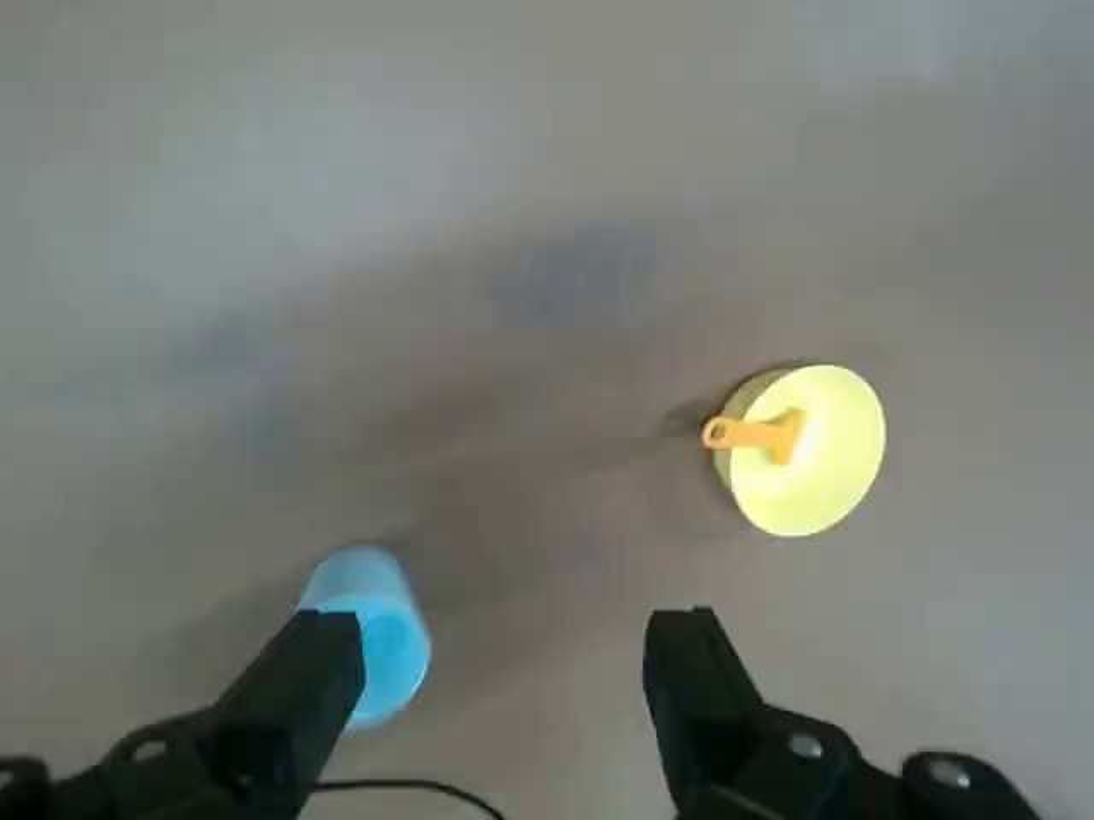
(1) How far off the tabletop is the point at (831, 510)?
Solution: 3.9 centimeters
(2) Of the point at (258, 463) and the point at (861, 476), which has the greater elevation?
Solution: The point at (861, 476)
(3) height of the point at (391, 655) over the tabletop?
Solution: 4.9 centimeters
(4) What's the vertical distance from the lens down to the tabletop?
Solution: 39.6 centimeters
